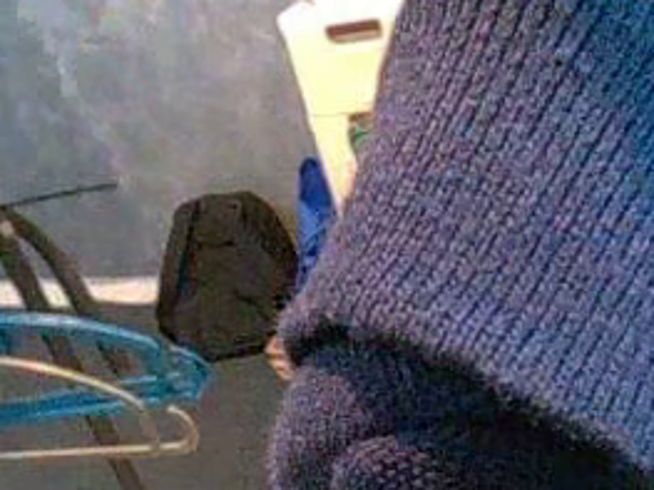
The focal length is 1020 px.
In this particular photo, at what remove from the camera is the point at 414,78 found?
8.2 cm

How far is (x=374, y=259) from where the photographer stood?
76 millimetres

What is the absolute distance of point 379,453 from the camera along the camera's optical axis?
76 mm

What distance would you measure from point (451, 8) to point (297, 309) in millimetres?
28

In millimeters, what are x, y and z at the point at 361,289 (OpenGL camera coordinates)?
(3, -3, -76)

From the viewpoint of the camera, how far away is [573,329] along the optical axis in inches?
2.82

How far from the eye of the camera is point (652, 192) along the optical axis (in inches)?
2.97

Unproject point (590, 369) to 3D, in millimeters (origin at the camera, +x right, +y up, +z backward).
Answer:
(19, -9, -71)

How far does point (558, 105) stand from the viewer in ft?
0.25

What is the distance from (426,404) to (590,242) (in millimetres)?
17

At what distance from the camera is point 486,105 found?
7.7cm

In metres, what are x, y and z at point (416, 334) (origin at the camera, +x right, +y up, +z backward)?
(0.006, -0.007, -0.073)

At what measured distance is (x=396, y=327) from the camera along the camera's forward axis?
0.07 meters

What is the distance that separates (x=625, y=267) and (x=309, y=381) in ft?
0.09

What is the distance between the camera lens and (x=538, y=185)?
0.07m

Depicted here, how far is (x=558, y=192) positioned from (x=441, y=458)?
0.071 ft
